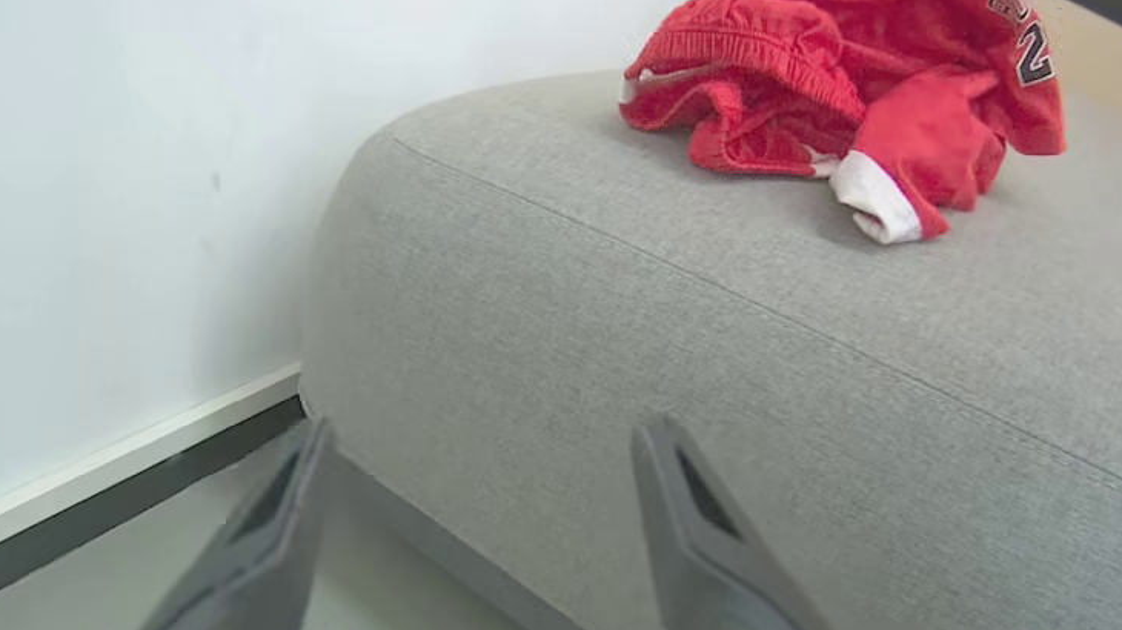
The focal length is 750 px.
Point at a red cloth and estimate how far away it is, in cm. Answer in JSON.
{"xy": [864, 53], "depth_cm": 40.6}
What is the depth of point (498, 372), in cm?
41.8
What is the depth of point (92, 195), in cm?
43.8
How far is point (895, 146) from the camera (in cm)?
36.2
